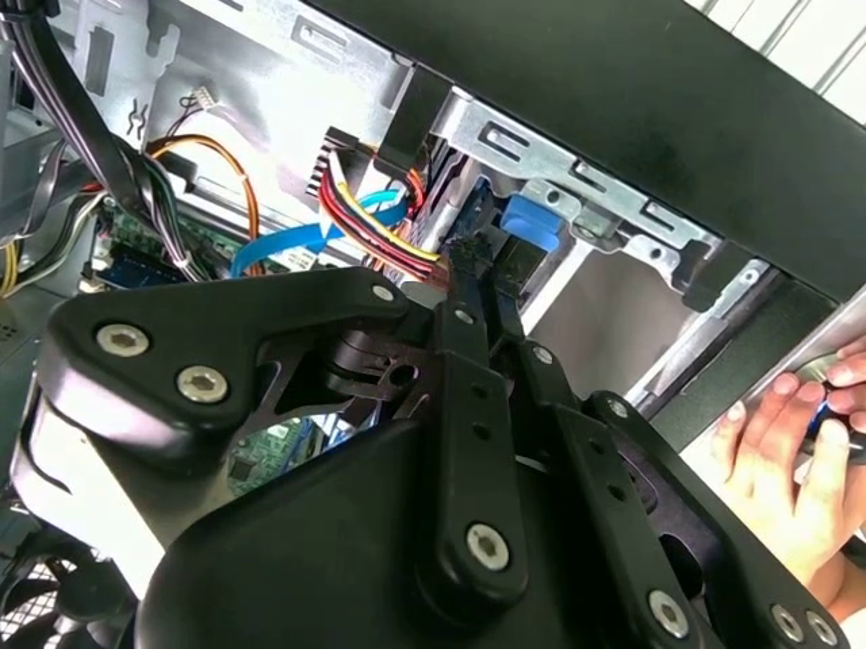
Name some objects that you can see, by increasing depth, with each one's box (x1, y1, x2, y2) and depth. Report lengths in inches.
1. blue plastic latch: [501, 196, 563, 253]; 5.7 in
2. red and yellow wires: [319, 153, 438, 281]; 6.2 in
3. black cable bundle: [0, 0, 211, 281]; 8.3 in
4. orange wire: [153, 134, 263, 274]; 10.5 in
5. white wire connector: [192, 85, 218, 112]; 10.8 in
6. green circuit board: [112, 211, 241, 260]; 11.9 in
7. black cable bundle: [18, 196, 88, 284]; 12.1 in
8. black cooling fan: [0, 527, 135, 649]; 12.9 in
9. green circuit board: [229, 419, 315, 496]; 15.9 in

